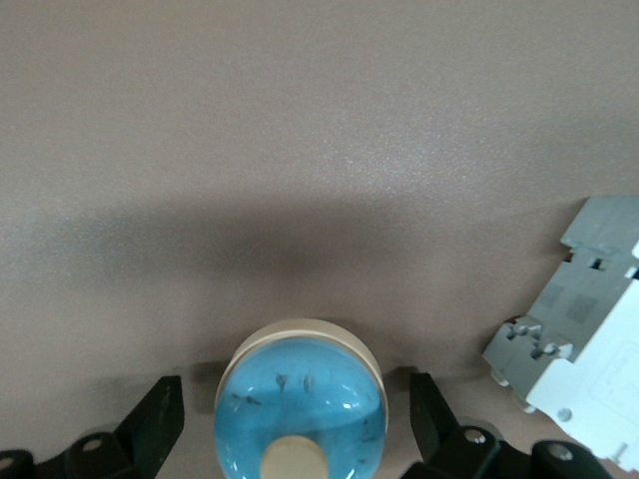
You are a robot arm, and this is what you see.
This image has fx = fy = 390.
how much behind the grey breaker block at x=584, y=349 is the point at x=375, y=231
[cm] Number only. 3.2
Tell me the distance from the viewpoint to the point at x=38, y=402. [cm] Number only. 15.2
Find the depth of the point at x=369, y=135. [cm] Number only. 13.9
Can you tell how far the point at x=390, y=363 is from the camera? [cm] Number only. 14.8
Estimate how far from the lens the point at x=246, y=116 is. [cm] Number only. 13.9
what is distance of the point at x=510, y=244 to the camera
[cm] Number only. 14.2
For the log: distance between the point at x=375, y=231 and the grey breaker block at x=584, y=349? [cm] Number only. 7.3
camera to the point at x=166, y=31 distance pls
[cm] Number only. 13.6
